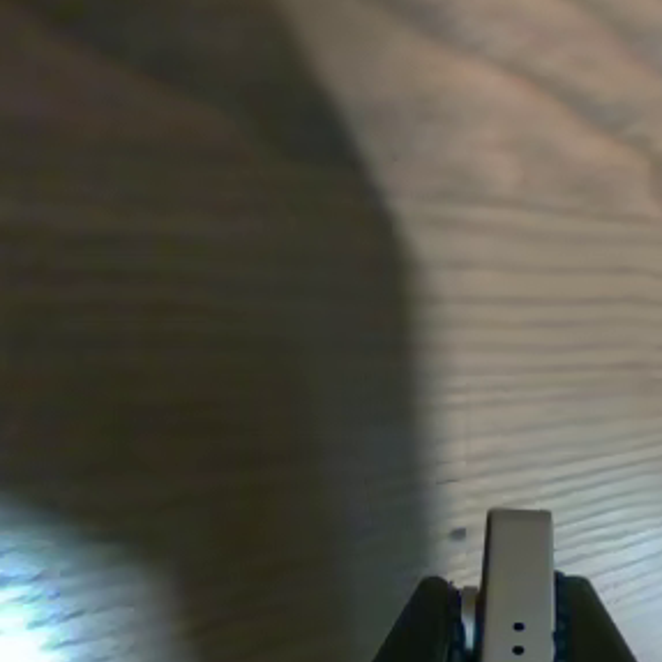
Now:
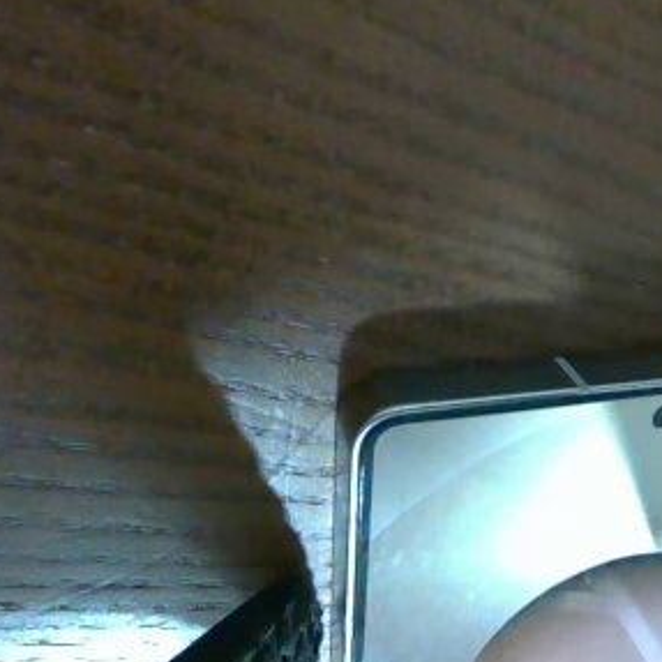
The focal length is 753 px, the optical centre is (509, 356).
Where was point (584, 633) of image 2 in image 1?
out of view
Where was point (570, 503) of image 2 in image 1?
out of view
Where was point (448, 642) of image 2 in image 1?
out of view
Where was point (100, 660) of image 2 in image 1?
out of view
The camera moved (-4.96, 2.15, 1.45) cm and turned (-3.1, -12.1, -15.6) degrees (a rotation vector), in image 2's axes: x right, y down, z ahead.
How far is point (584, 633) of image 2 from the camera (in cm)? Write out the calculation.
In image 1: out of view, so can't triangulate
Estimated depth: about 10.7 cm
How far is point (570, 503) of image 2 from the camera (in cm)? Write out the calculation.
In image 1: out of view, so can't triangulate
Estimated depth: about 9.2 cm
